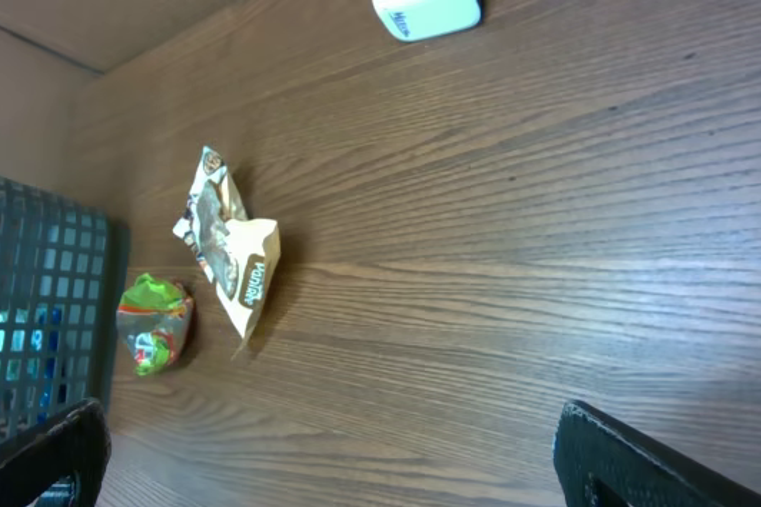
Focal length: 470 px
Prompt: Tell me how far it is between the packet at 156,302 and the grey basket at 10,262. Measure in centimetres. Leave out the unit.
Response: 20.2

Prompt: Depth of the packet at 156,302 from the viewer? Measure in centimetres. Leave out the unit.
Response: 58.0

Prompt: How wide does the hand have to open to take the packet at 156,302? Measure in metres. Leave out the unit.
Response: 0.088

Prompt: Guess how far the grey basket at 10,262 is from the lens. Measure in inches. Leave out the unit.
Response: 23.4

